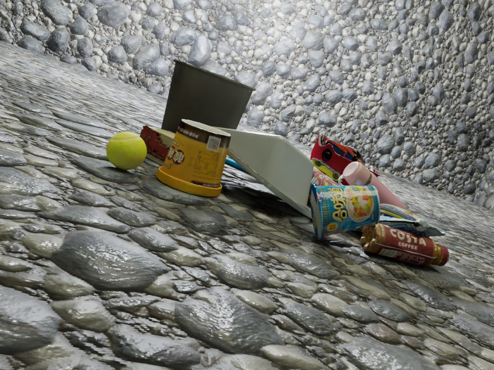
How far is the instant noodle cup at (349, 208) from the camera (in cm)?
82.8
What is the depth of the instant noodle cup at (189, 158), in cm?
86.2
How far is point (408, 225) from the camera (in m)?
0.936
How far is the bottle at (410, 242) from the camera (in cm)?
88.8
